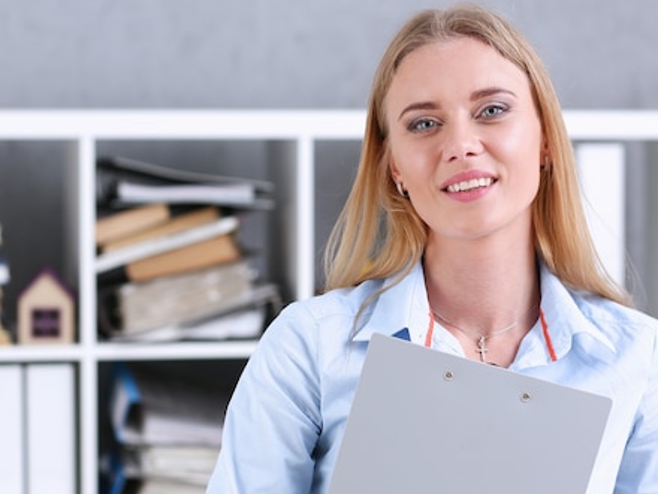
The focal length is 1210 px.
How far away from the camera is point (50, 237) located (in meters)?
2.51

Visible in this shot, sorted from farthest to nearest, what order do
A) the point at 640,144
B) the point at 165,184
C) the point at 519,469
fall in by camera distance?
the point at 640,144, the point at 165,184, the point at 519,469

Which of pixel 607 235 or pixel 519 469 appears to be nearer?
pixel 519 469

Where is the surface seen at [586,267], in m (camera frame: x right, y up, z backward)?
(0.29, -0.02, -1.38)

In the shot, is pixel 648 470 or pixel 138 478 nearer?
pixel 648 470

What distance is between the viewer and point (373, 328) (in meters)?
1.30

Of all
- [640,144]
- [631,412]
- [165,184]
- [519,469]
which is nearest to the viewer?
[519,469]

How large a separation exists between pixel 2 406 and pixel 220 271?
0.45m

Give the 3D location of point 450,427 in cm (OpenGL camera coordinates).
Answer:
(11, -16, -108)

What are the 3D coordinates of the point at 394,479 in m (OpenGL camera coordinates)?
(0.06, -0.21, -1.10)

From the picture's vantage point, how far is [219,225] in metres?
2.17

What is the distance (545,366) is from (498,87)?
0.99 ft

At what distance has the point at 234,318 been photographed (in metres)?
2.18

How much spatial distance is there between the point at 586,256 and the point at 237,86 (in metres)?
1.32

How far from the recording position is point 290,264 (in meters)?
2.26

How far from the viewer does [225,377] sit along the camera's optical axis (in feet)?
8.21

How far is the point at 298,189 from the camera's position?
2142 millimetres

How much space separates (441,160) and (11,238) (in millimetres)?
1471

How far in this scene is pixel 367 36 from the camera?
2598mm

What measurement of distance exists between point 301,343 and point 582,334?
0.30 metres

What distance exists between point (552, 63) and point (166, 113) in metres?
0.96

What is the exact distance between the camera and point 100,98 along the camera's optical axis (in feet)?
8.25

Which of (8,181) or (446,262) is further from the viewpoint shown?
(8,181)
